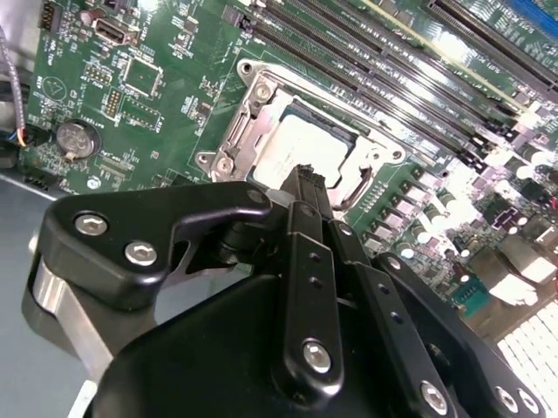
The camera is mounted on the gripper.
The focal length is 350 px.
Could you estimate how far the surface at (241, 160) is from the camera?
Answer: 190 millimetres
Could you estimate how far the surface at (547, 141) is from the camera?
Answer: 187 millimetres
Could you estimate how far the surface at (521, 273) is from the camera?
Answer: 199 millimetres
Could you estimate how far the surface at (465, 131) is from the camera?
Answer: 183 millimetres
